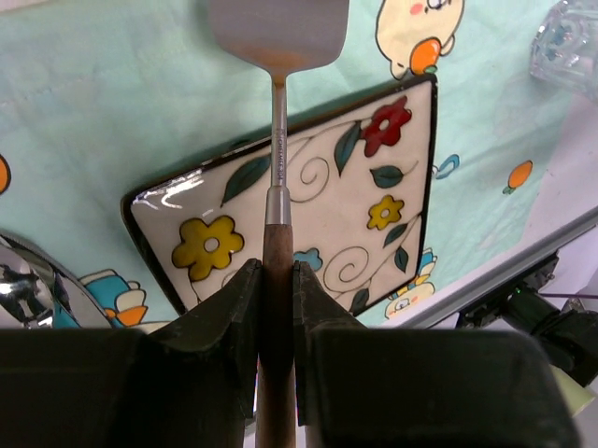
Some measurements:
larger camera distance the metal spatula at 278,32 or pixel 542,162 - pixel 542,162
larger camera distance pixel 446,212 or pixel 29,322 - pixel 446,212
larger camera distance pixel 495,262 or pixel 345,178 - pixel 495,262
